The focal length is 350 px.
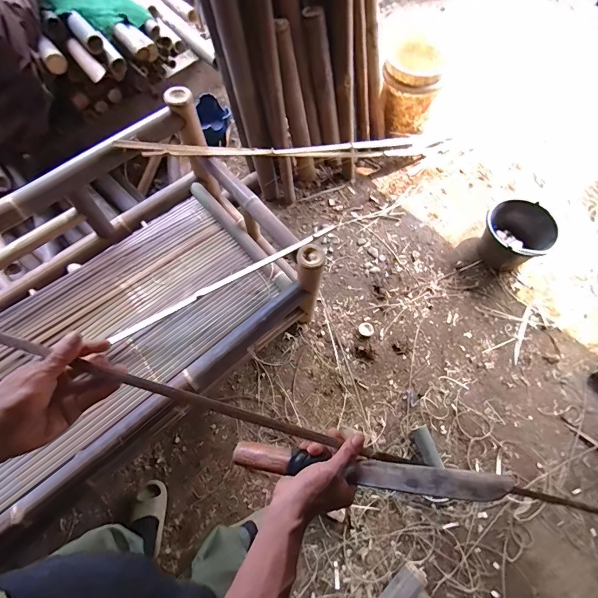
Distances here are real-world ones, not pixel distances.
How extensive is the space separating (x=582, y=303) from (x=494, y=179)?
2.277 ft

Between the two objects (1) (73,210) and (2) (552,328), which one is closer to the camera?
(1) (73,210)

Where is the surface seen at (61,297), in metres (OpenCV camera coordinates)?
(-0.761, -0.002, 1.140)

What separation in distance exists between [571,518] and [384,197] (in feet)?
4.615

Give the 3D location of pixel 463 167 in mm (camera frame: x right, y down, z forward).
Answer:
(807, -641, 1711)

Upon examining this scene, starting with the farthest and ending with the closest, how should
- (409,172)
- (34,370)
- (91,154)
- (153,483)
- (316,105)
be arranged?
(409,172) > (316,105) > (153,483) > (91,154) > (34,370)

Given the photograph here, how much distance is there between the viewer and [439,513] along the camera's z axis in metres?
1.128

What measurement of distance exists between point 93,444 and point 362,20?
1642mm

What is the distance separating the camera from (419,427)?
124.5cm

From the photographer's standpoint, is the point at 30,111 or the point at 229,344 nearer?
the point at 229,344

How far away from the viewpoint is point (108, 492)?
4.090 ft

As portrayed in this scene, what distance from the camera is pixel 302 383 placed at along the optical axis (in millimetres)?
1333

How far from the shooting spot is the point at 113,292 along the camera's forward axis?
1155mm

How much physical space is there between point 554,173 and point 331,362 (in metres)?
1.430

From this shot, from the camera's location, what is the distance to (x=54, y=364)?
37.1 centimetres

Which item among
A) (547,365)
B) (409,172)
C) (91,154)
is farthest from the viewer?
(409,172)

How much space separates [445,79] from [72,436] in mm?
2386

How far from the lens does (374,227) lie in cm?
159.5

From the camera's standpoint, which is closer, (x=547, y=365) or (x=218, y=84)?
(x=547, y=365)

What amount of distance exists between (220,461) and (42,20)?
5.220 feet

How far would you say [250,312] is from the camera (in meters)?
1.128

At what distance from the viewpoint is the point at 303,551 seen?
1.111 m

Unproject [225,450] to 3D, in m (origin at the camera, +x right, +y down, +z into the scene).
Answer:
(-0.261, 0.542, 1.238)
